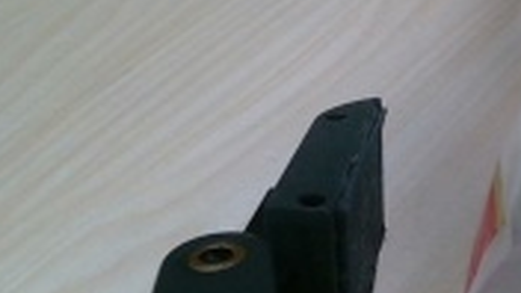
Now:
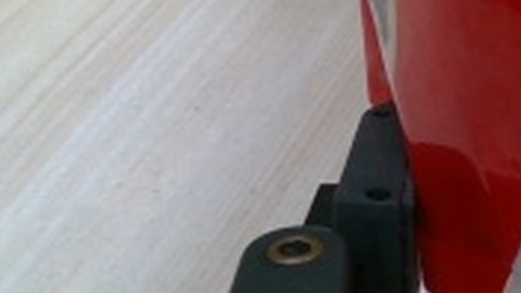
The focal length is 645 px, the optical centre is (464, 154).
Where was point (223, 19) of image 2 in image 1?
[470, 99]
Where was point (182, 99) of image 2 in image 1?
[438, 155]
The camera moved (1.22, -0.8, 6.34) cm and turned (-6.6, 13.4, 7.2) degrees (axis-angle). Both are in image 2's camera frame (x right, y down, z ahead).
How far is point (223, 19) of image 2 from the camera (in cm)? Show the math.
In image 1: (470, 99)
Lens distortion: small
Corrected for the turn = (470, 99) rotated by (6.6, -13.4, -7.2) degrees = (303, 30)
Parallax in x = 303 - 223 = 80 px
Pixels from centre = 303 - 464 = -161 px
Depth = (focal length * move right - pixels from centre * move ahead) / parallax = (645 * 1.22 - (-161) * 6.34) / 80 = (786.9 - (-1020.74)) / 80 = 1807.64 / 80 = 22.6 cm
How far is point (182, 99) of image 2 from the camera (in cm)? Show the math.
In image 1: (438, 155)
Lens distortion: small
Corrected for the turn = (438, 155) rotated by (6.6, -13.4, -7.2) degrees = (278, 92)
Parallax in x = 278 - 182 = 96 px
Pixels from centre = 278 - 464 = -186 px
Depth = (focal length * move right - pixels from centre * move ahead) / parallax = (645 * 1.22 - (-186) * 6.34) / 96 = (786.9 - (-1179.24)) / 96 = 1966.14 / 96 = 20.5 cm
